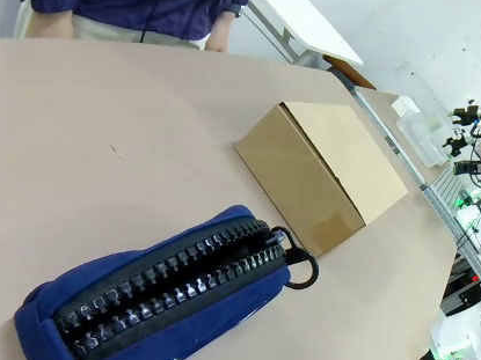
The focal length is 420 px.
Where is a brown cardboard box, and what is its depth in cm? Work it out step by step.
Pixel: (318, 162)
Opposite edges: (278, 106), (362, 226)
Size in the image = sqrt((362 - 278)^2 + (226 - 106)^2) = 146 px
True size: about 17.6 cm
Distance = focal length * true size / size in the image = 420 * 17.6 / 146 = 50.6 cm
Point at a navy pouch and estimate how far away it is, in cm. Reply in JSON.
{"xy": [102, 329], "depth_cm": 20.3}
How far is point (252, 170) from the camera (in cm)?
53.2
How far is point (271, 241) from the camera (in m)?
0.33
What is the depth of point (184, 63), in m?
0.56
